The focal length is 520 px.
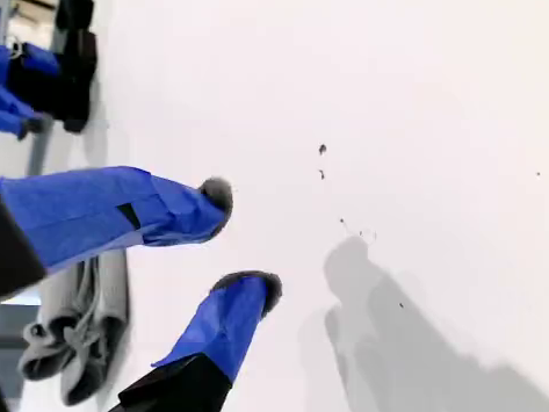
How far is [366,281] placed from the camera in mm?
146

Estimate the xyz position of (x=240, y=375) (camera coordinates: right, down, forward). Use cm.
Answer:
(-1.3, 6.4, 19.7)

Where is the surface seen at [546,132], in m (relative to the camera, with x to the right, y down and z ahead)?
(0.056, -0.015, 0.106)

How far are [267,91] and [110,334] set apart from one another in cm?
21.4

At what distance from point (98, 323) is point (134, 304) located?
1.96 inches

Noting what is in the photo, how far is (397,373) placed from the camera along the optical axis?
0.130m

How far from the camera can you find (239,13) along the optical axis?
10.39 inches

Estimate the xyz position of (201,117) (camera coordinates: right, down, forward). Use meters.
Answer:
(-0.039, -0.047, 0.285)

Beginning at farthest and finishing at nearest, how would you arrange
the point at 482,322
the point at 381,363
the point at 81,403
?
the point at 81,403 > the point at 381,363 > the point at 482,322

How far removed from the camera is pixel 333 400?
15.0 centimetres

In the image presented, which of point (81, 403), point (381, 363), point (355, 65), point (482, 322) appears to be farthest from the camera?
point (81, 403)

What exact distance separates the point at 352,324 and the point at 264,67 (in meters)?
0.125

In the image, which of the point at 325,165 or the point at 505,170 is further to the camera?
the point at 325,165

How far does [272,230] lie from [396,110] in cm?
6.9

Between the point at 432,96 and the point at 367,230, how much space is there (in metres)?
0.040

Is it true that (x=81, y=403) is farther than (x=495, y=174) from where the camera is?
Yes

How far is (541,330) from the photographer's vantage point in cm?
10.0

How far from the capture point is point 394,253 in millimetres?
139

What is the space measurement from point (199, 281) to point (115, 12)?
15.84 inches

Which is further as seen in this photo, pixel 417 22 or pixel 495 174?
pixel 417 22

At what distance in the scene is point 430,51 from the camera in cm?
14.0

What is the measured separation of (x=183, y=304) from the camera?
25.5cm

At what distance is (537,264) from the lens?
0.103 metres
